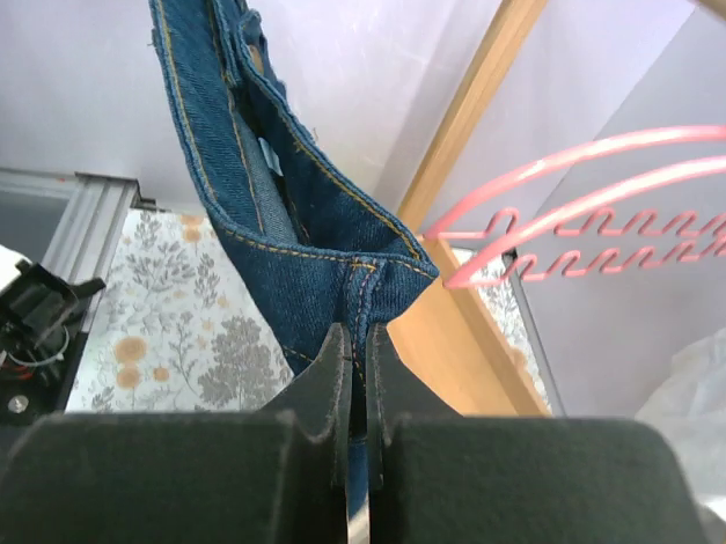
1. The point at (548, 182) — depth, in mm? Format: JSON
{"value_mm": 842}
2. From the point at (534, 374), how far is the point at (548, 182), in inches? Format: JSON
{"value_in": 13.9}
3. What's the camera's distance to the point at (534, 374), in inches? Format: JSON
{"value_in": 31.0}
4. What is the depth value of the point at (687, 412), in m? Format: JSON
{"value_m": 0.415}
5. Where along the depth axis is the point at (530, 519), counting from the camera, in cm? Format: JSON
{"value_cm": 2.9}
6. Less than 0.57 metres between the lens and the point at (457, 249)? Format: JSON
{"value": false}
